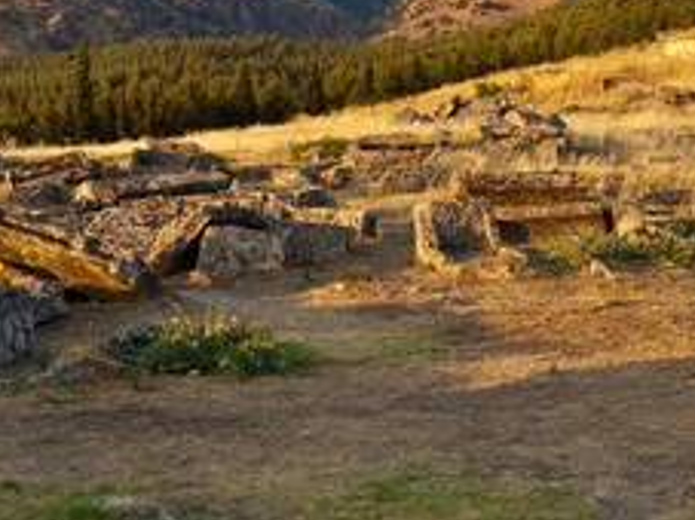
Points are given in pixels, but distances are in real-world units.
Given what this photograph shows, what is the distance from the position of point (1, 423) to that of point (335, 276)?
23.9 feet

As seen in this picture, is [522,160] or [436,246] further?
[522,160]

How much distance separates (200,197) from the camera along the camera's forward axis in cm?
2102

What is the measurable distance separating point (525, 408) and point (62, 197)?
15.6m

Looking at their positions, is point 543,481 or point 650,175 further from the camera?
point 650,175

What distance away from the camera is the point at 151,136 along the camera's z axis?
47.9 metres

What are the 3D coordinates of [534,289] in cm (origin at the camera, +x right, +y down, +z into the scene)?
(172, 27, 1482)

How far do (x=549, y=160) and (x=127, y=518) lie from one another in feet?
66.6

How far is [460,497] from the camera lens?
7.45 metres

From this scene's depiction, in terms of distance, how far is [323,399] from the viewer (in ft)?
33.8

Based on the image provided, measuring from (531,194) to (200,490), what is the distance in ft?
40.1

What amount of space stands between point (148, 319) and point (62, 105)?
36.5m

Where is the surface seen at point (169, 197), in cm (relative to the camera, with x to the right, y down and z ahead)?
(-247, -88, 2144)

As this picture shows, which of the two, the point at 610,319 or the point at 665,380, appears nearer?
the point at 665,380

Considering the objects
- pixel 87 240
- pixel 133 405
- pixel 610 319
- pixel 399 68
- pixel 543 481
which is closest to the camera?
pixel 543 481

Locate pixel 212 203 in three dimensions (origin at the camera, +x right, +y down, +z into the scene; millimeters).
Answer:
(-1637, -691, 18779)

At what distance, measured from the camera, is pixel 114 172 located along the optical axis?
2715 cm

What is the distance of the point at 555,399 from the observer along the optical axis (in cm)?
1014

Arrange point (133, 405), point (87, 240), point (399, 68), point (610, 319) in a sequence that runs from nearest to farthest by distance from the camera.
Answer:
point (133, 405) < point (610, 319) < point (87, 240) < point (399, 68)

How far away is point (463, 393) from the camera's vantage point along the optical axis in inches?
411

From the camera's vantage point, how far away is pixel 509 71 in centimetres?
5155

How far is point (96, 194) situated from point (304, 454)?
44.2 feet

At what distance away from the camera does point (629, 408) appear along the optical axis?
972 cm
